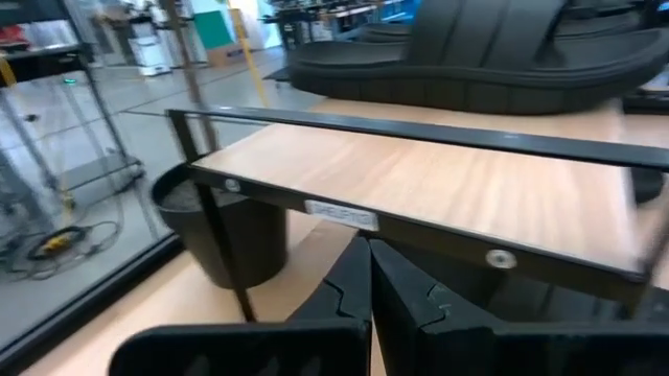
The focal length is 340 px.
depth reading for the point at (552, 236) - 118 mm
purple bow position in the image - not in the image
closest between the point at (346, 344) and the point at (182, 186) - the point at (346, 344)
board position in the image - (439, 188)
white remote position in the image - not in frame
